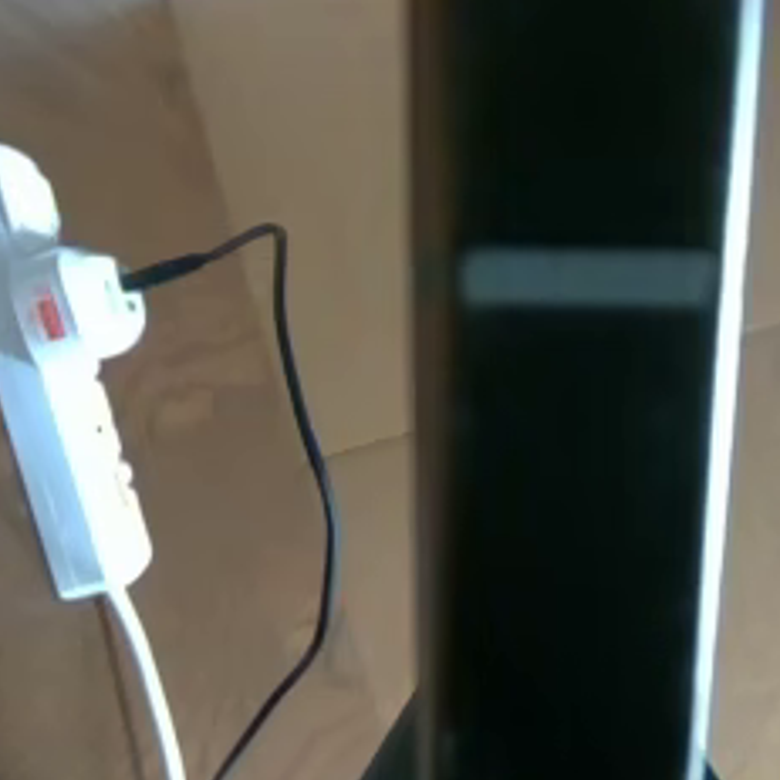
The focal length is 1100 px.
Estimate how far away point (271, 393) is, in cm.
89.1
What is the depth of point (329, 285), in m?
0.92
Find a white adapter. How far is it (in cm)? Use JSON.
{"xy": [59, 319], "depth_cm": 46.8}
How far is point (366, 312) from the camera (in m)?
0.92
